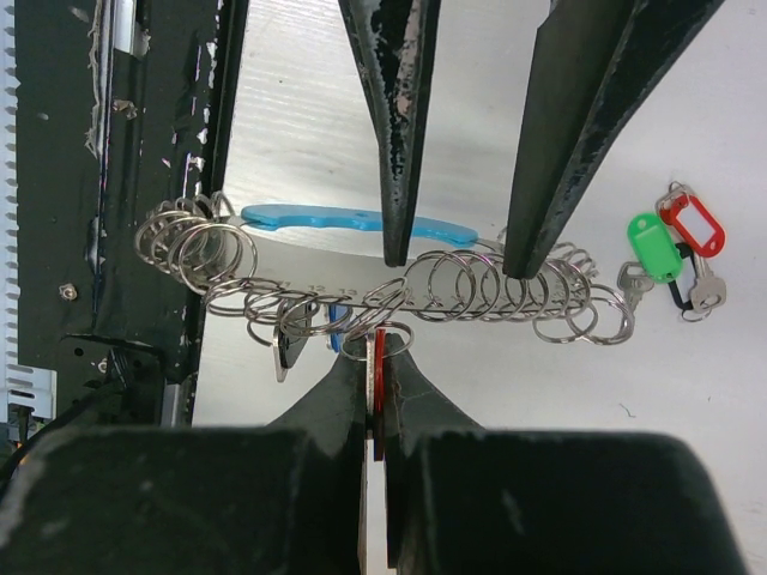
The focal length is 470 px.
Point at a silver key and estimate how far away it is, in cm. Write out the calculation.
Location: (710, 290)
Endpoints: (707, 262), (707, 310)
Size in pixels = 310 - 262 = 48 px
True size ≈ 3.3 cm
Depth = focal length · true size / size in pixels = 470 · 3.3 / 48 = 32.3 cm
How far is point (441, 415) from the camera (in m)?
0.083
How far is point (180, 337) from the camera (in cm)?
32.0
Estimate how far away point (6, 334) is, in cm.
31.8
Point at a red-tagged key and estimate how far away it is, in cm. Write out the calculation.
Location: (686, 215)
Endpoints: (683, 237), (708, 212)
Size in pixels = √((708 - 683)² + (237 - 212)²) = 35 px
True size ≈ 2.2 cm
Depth = focal length · true size / size in pixels = 470 · 2.2 / 35 = 29.5 cm
